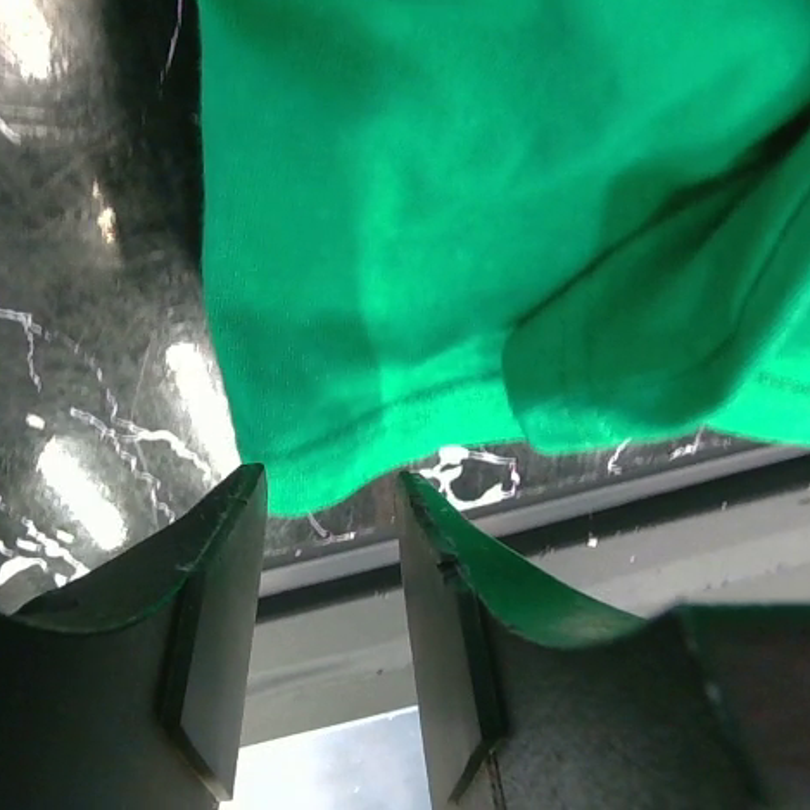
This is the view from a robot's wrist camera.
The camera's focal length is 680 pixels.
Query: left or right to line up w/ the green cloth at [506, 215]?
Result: right
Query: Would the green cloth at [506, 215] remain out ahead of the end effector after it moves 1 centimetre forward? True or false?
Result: True
